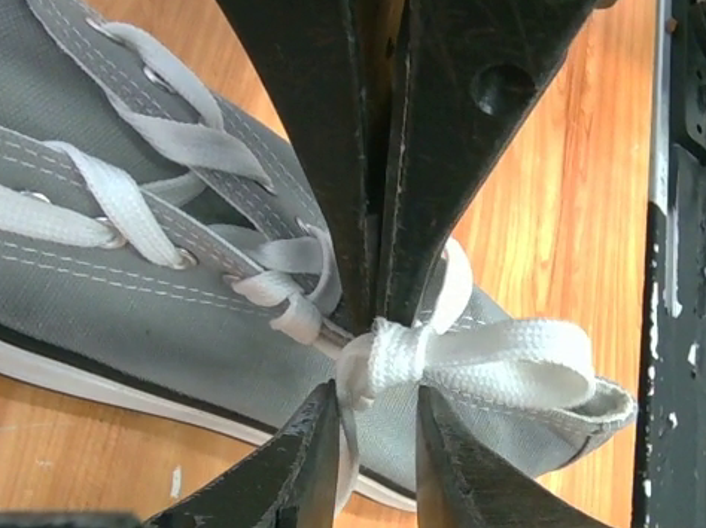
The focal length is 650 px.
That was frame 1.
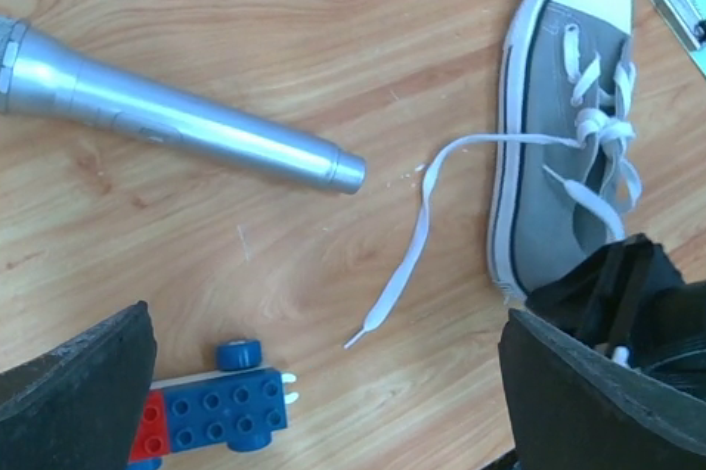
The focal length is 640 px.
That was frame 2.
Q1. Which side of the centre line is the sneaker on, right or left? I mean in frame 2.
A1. right

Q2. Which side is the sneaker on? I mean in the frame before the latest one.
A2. left

